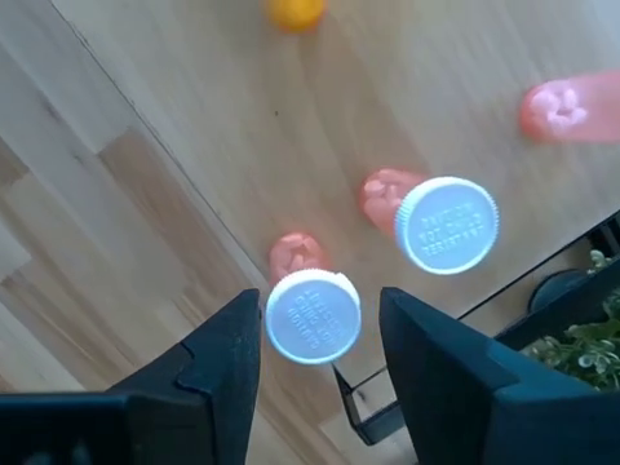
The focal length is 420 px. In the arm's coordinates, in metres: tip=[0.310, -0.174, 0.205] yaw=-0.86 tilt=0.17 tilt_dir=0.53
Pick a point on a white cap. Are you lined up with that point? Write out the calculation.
White cap: at (311, 309)
Going straight down, the gripper lands at: (328, 303)
Gap right in the picture ~ -0.005 m
Gap up in the picture ~ 0.002 m
Picture right, in the arm's axes = (cos(yaw), sin(yaw)) = (cos(-0.86), sin(-0.86)) = (0.652, -0.758)
Picture up, in the arm's axes = (-sin(yaw), cos(yaw)) = (0.758, 0.652)
Move = gap right * picture right + gap up * picture up = -0.005 * (0.652, -0.758) + 0.002 * (0.758, 0.652) = (-0.002, 0.005) m
Target = tip + move = (0.310, -0.174) + (-0.002, 0.005) = (0.308, -0.169) m
Distance to move = sqrt((-0.002)**2 + 0.005**2) = 0.005 m
Lined up (within 0.02 m)? 0.005 < 0.02, so yes
